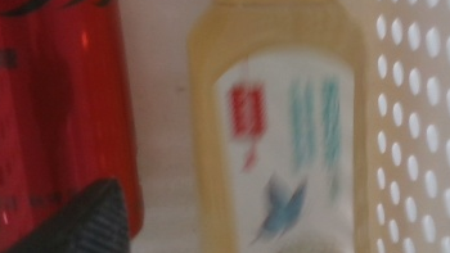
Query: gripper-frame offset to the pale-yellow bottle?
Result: Left: 0.7 cm / up: 0.3 cm / forward: 5.7 cm.
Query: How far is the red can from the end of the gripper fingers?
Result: 10.4 cm.
